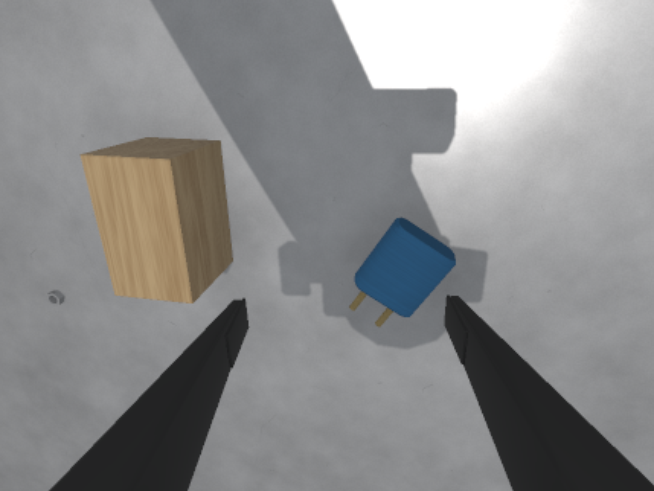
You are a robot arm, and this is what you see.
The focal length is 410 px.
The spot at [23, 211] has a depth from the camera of 28.5 centimeters.
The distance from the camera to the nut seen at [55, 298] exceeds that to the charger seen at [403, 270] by 8.6 centimeters.
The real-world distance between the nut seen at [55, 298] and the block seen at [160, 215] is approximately 17.0 centimeters.
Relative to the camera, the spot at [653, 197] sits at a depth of 20.4 centimeters.
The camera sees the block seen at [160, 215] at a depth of 20.1 centimeters.
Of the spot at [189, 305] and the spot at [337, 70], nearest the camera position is the spot at [337, 70].
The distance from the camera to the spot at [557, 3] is 18.3 centimeters.
